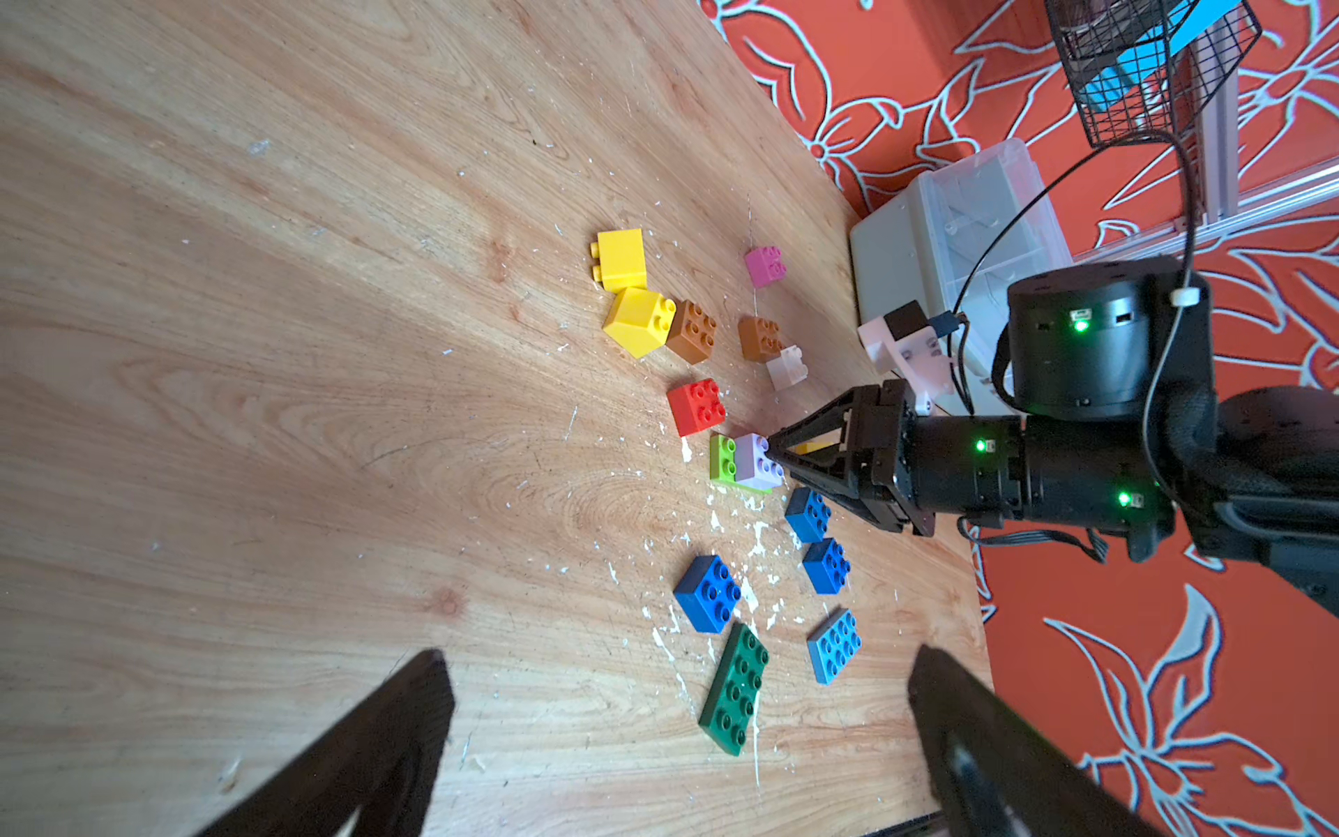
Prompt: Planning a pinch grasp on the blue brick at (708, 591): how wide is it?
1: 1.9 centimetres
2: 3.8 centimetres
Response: 2: 3.8 centimetres

